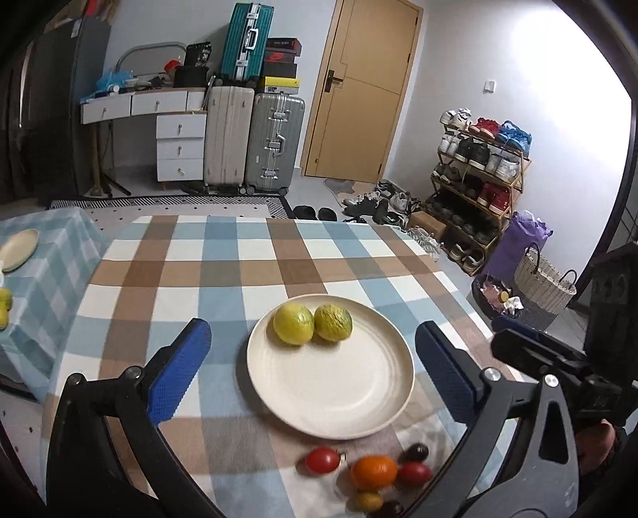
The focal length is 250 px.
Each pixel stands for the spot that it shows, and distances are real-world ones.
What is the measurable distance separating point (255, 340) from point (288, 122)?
1.922 meters

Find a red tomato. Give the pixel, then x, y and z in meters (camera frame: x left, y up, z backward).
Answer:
(323, 460), at (-0.012, -0.238, -0.201)

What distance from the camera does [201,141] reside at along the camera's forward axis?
5.685 feet

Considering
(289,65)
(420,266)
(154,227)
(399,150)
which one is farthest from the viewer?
(399,150)

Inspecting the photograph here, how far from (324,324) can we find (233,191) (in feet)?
6.419

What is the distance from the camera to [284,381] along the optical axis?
30.6 centimetres

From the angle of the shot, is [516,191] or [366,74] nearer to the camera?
[516,191]

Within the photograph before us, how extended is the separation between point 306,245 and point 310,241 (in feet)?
0.081

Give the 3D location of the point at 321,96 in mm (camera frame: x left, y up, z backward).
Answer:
(-101, 1863, -2556)

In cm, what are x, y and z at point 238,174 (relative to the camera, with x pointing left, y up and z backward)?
(64.2, 65.6, -199.1)

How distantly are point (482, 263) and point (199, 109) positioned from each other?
8.788 ft

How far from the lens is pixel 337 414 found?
27.9cm

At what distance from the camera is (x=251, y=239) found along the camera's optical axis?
590 mm

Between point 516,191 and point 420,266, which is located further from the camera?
point 516,191

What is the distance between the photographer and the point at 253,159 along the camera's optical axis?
1.957 m

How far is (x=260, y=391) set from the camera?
0.855ft

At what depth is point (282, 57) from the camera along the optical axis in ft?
5.566

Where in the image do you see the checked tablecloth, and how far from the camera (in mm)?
(223, 271), 476 mm

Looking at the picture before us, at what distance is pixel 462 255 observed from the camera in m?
1.872
